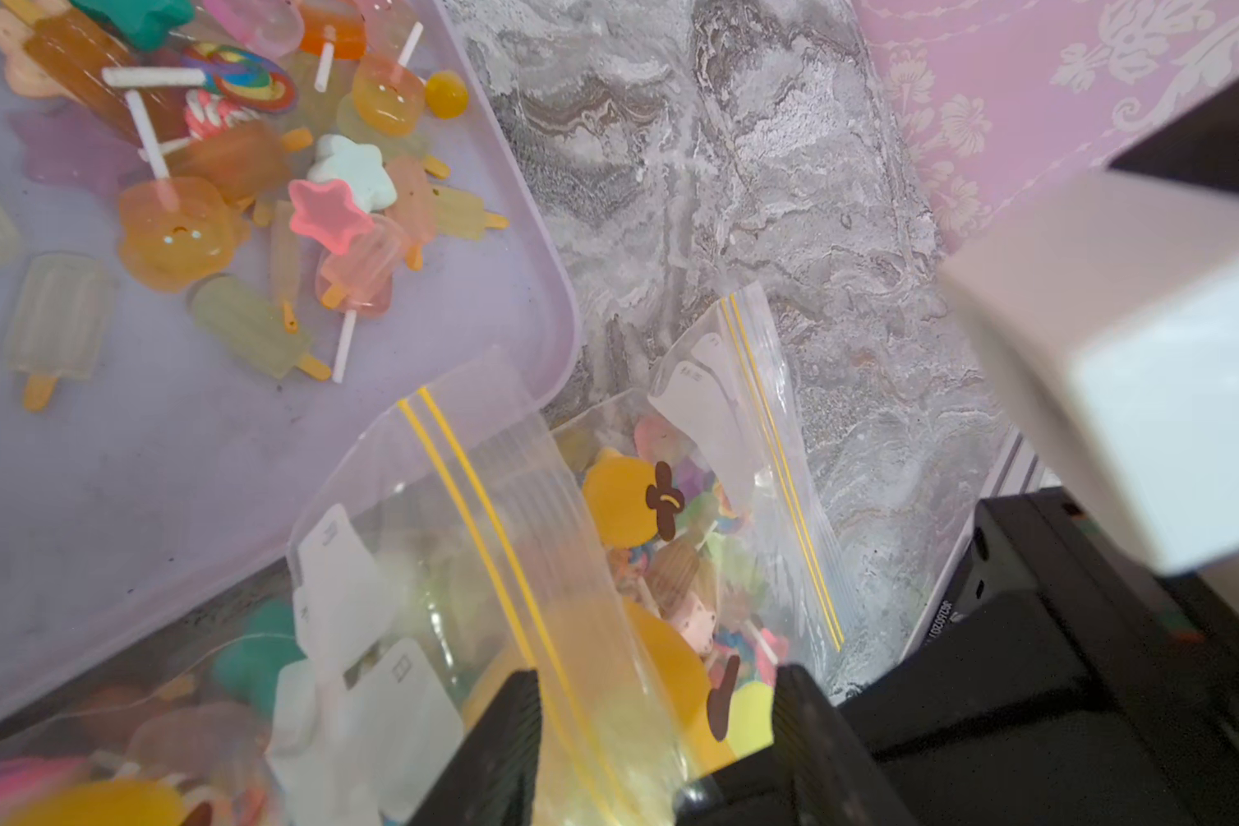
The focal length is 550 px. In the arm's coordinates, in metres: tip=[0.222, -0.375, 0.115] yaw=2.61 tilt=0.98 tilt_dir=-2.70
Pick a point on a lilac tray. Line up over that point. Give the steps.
Lilac tray: at (66, 523)
Spot straight below the gripper: (450, 633)
Gap right in the image ≈ -0.087 m
Gap up in the image ≈ 0.028 m
Image right, in the arm's axes = (cos(yaw), sin(yaw)) = (cos(2.61), sin(2.61)) = (-0.862, 0.507)
Image up, in the arm's axes = (-sin(yaw), cos(yaw)) = (-0.507, -0.862)
Move = gap right * image right + gap up * image up = -0.087 * (-0.862, 0.507) + 0.028 * (-0.507, -0.862) = (0.061, -0.068) m
New position = tip + move = (0.222, -0.375) + (0.061, -0.068) = (0.283, -0.443) m
Distance to move = sqrt(0.061^2 + (-0.068)^2) = 0.091 m
Already lined up (within 0.02 m)? 0.091 >= 0.02, so no
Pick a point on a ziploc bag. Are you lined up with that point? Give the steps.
Ziploc bag: at (685, 454)
Spot straight below the gripper: (450, 633)
Gap right in the image ≈ 0.065 m
Gap up in the image ≈ 0.053 m
Image right, in the arm's axes = (cos(yaw), sin(yaw)) = (cos(2.61), sin(2.61)) = (-0.862, 0.507)
Image up, in the arm's axes = (-sin(yaw), cos(yaw)) = (-0.507, -0.862)
Move = gap right * image right + gap up * image up = 0.065 * (-0.862, 0.507) + 0.053 * (-0.507, -0.862) = (-0.083, -0.013) m
New position = tip + move = (0.222, -0.375) + (-0.083, -0.013) = (0.139, -0.388) m
Distance to move = sqrt((-0.083)^2 + (-0.013)^2) = 0.084 m
Lined up (within 0.02 m)? 0.084 >= 0.02, so no
